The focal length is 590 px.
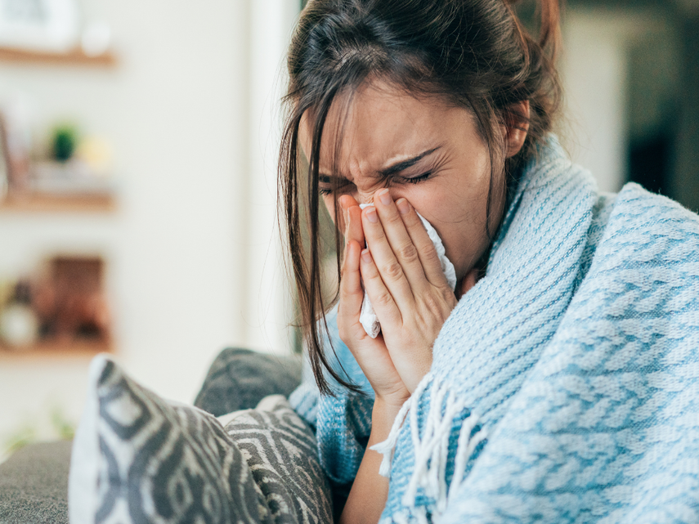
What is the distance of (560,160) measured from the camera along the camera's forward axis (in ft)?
2.67

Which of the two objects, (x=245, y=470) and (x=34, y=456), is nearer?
(x=245, y=470)

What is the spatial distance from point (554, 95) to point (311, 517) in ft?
2.40

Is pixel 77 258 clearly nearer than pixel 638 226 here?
No

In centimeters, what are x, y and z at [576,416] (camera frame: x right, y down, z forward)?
(20, 14, 53)

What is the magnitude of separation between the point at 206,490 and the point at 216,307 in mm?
1931

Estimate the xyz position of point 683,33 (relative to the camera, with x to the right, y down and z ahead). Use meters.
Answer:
(1.10, -0.75, 1.99)

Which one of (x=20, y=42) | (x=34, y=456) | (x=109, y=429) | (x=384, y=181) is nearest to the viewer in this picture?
(x=109, y=429)

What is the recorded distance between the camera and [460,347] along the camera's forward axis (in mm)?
614

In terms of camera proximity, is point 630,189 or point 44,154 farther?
point 44,154

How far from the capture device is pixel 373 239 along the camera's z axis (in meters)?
0.75

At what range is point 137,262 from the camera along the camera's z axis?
231 cm

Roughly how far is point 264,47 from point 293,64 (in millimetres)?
1532

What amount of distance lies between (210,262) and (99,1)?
1081 mm

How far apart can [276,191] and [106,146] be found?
1.67 metres

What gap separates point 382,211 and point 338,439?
1.06 feet

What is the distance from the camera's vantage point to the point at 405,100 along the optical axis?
2.28 feet

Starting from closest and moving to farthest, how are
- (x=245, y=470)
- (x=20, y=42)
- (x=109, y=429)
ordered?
(x=109, y=429) → (x=245, y=470) → (x=20, y=42)

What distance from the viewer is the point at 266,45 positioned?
2.20m

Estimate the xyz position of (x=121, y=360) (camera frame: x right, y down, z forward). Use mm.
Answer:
(-902, 388, 2316)

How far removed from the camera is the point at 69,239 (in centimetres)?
227

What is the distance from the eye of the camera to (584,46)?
2.06m

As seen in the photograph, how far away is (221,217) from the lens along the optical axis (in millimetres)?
2341
